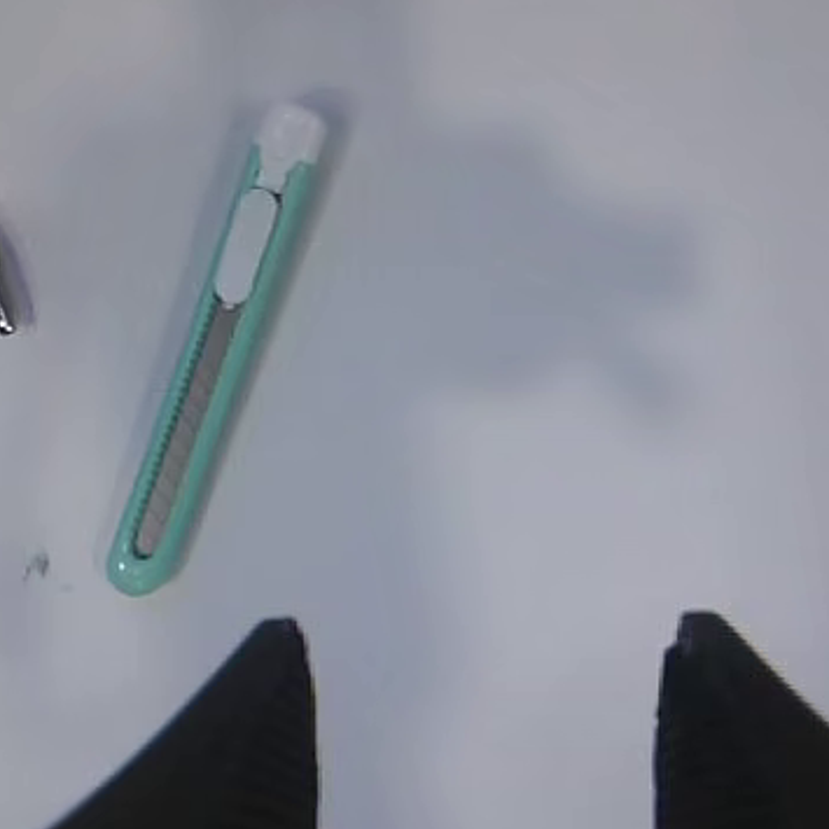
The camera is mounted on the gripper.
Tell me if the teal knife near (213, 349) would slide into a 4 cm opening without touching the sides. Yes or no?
yes
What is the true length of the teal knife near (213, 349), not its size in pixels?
13 cm
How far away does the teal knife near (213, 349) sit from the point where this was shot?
28 cm
